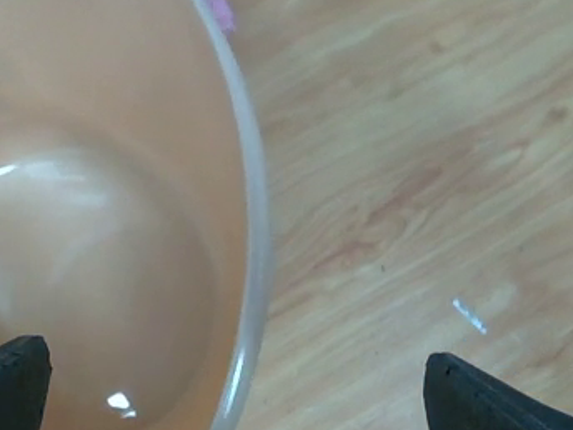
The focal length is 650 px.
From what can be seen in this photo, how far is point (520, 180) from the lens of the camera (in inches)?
15.88

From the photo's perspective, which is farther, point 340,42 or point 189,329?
point 340,42

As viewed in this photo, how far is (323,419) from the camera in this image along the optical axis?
14.62 inches

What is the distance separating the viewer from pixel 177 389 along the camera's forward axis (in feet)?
1.216

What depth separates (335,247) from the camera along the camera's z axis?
1.284ft

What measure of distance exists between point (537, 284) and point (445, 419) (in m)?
0.284

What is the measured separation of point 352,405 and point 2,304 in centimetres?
21.7

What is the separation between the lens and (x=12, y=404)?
0.391ft

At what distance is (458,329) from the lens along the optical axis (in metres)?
0.384

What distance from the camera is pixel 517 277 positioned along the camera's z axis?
0.392m

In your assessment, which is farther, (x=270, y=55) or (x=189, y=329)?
(x=270, y=55)

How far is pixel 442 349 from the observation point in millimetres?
382

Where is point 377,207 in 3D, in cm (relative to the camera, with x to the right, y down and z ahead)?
(5.4, -0.4, 39.7)

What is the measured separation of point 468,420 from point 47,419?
1.026ft

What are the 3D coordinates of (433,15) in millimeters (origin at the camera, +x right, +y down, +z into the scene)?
(90, -122, 422)

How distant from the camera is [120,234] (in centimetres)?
38.8

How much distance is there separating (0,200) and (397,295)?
247 mm

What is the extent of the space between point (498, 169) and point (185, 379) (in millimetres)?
225

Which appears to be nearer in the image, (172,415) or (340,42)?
(172,415)

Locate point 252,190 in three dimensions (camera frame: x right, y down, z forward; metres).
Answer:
(-0.008, -0.005, 0.147)
